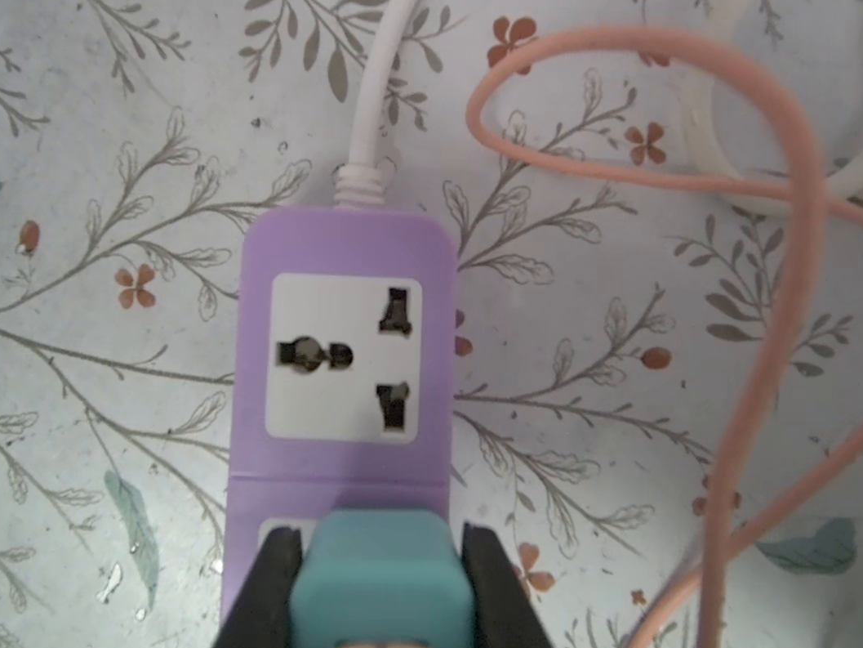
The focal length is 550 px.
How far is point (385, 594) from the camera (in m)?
0.077
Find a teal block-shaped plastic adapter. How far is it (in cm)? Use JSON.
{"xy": [380, 586], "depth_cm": 7.7}
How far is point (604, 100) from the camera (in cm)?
15.7
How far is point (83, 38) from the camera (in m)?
0.158
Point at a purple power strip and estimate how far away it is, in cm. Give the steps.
Location: (292, 477)
Opposite edges: (233, 408), (450, 417)
Size in the image = √((450 − 233)² + (417 − 408)²) = 217 px
Physical size ≈ 4.6 cm
Distance from the camera = focal length × physical size ÷ size in the image = 550 × 4.6 ÷ 217 = 11.7 cm
